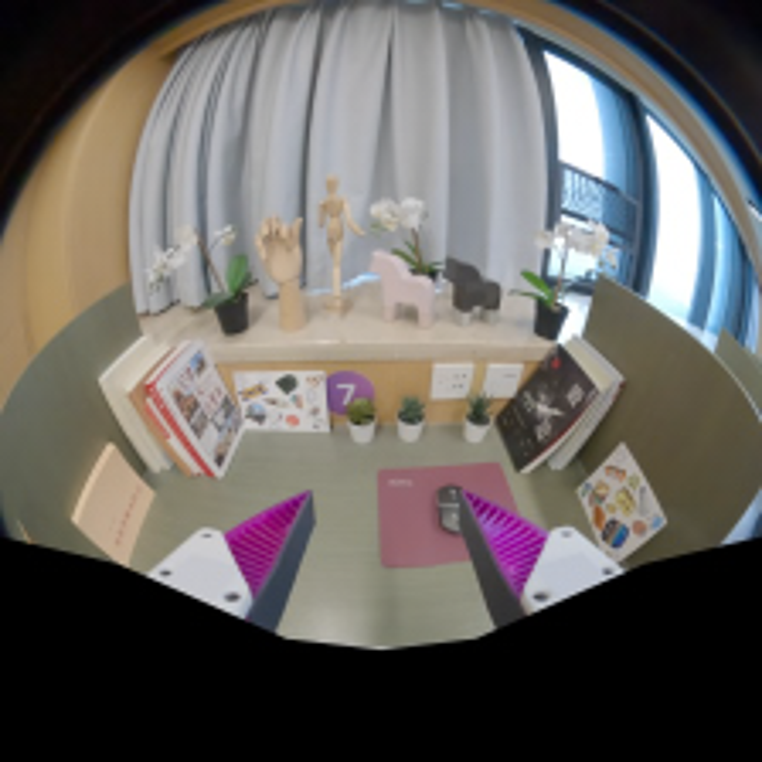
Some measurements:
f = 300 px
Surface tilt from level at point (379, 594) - 0°
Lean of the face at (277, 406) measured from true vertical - 9°
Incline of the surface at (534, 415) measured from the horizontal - 64°
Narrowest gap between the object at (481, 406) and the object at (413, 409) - 3.4 inches
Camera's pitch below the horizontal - 34°
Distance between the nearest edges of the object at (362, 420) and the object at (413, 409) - 1.8 inches
